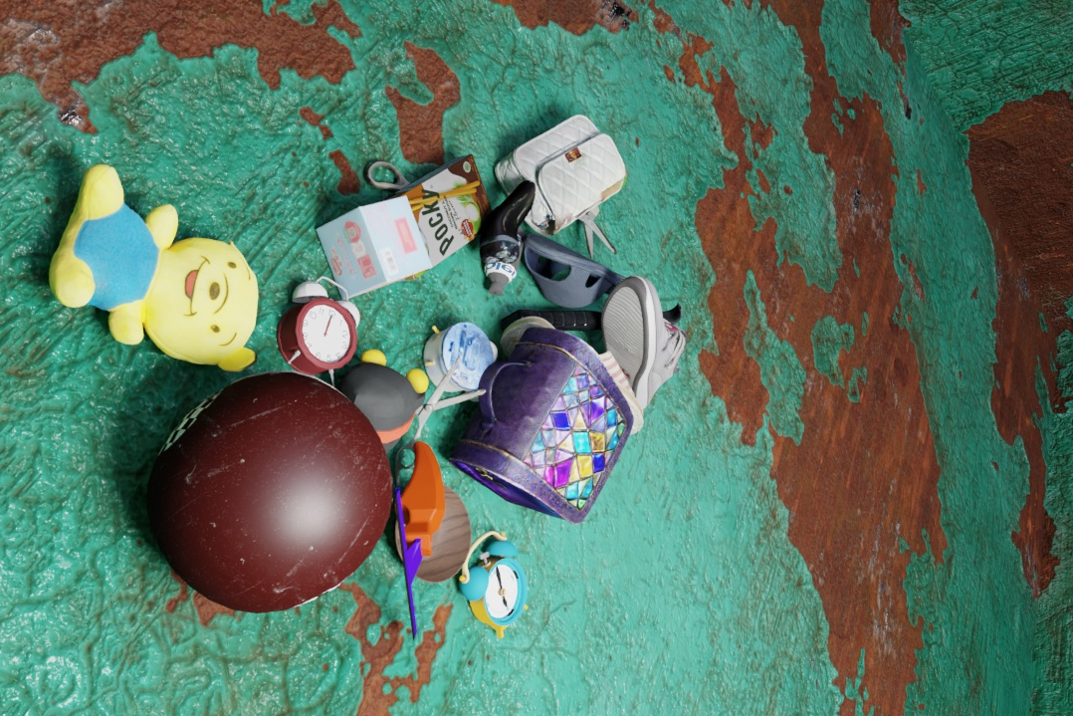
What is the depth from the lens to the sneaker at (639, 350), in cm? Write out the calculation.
Edge pixels: (614, 287), (669, 378)
Real size parallel to the image plane ≈ 15.5 cm
Size in the image = sqrt((669 - 614)^2 + (378 - 287)^2) = 106 px
Focal length ≈ 910 px
Distance = focal length * real size / size in the image = 910 * 15.5 / 106 = 133.1 cm
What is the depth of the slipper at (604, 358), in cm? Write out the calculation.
Edge pixels: (503, 330), (643, 421)
Real size parallel to the image plane ≈ 23.7 cm
Size in the image = sqrt((643 - 503)^2 + (421 - 330)^2) = 167 px
Distance = focal length * real size / size in the image = 910 * 23.7 / 167 = 129.1 cm
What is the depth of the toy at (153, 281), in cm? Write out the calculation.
Edge pixels: (63, 233), (256, 357)
Real size parallel to the image plane ≈ 22.8 cm
Size in the image = sqrt((256 - 63)^2 + (357 - 233)^2) = 229 px
Distance = focal length * real size / size in the image = 910 * 22.8 / 229 = 90.6 cm
